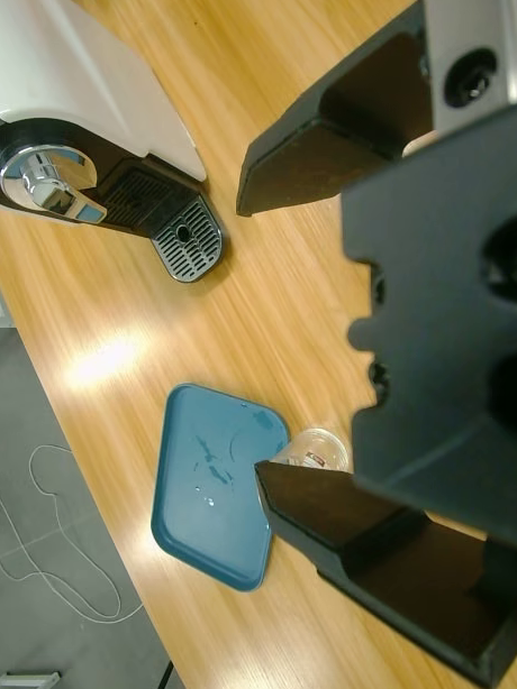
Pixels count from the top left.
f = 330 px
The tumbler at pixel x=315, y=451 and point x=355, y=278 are 17.9 cm apart.
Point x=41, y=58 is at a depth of 22.7 cm.
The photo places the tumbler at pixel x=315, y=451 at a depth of 33.4 cm.
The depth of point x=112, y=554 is 167.4 cm.
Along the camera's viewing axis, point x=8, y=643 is 225.5 cm out.
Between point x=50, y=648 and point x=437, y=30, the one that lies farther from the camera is point x=50, y=648.
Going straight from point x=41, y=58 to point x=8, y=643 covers 336.6 cm.
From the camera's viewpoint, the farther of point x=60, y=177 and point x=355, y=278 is point x=355, y=278.
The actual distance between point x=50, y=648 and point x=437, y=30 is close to 301.4 cm.
